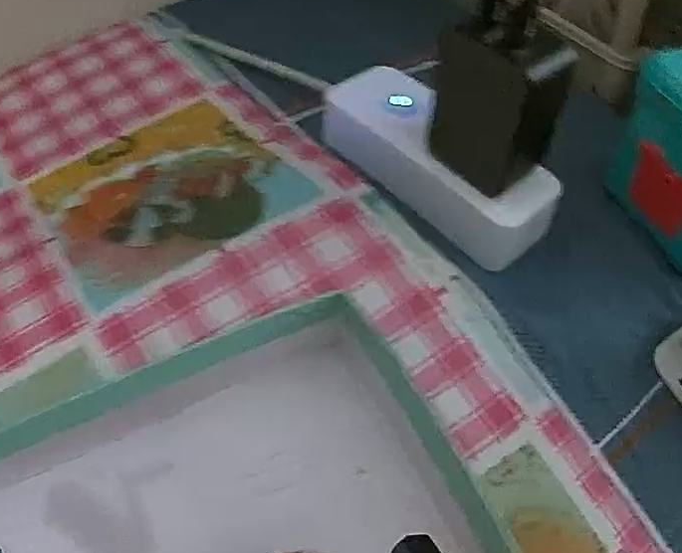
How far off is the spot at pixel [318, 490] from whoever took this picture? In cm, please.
19.6cm from the camera.
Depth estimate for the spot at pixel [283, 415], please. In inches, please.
Approximately 8.3in.
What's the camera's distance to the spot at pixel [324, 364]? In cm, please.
It's about 22.3cm away.
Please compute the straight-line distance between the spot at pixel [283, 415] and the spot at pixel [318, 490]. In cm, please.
Looks like 3.0cm.
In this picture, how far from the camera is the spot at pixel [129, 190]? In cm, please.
I'd say 28.3cm.
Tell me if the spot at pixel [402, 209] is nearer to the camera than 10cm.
no
